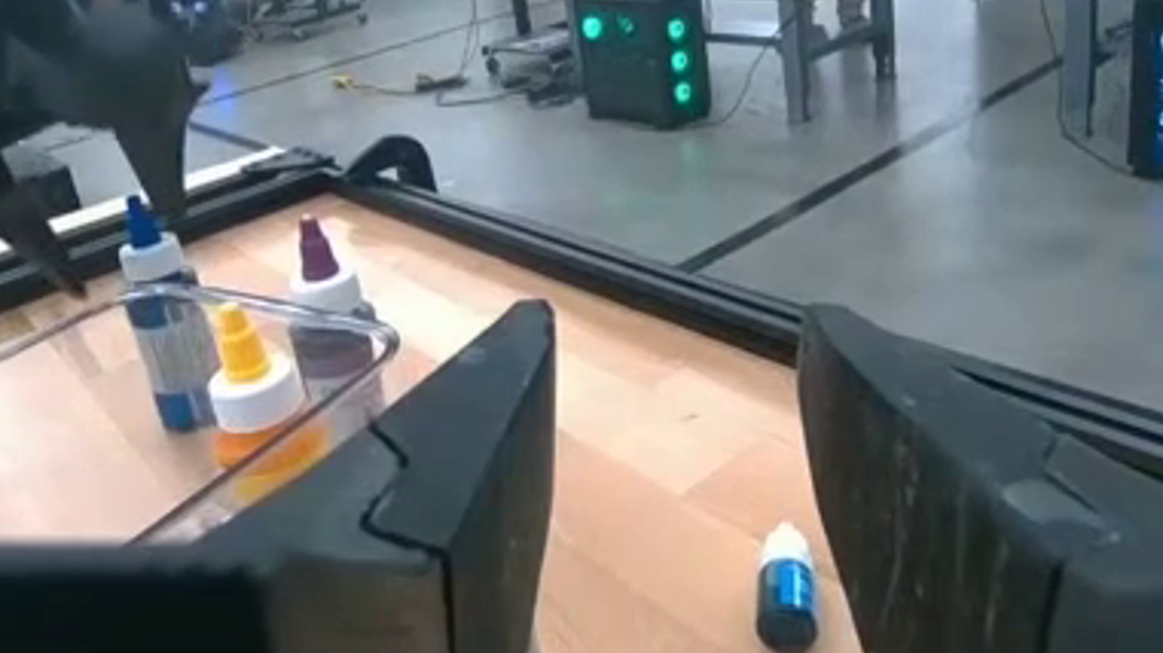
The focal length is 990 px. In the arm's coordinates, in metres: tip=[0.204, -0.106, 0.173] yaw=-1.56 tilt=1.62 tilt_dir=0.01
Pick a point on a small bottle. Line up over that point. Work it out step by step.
Small bottle: pixel (786, 584)
Going straight down, the gripper lands: below the picture
Error right in the picture ~ 0.028 m
Error up in the picture ~ 0.159 m
Picture right, in the arm's axes = (cos(yaw), sin(yaw)) = (cos(-1.56), sin(-1.56)) = (0.011, -1.000)
Picture up, in the arm's axes = (-sin(yaw), cos(yaw)) = (1.000, 0.011)
Move = error right * picture right + error up * picture up = 0.028 * (0.011, -1.000) + 0.159 * (1.000, 0.011) = (0.159, -0.026) m
New position = tip + move = (0.204, -0.106) + (0.159, -0.026) = (0.363, -0.132) m
Length of the move = sqrt(0.159**2 + (-0.026)**2) = 0.161 m
Lined up before moving (within 0.02 m)? 0.161 >= 0.02, so no
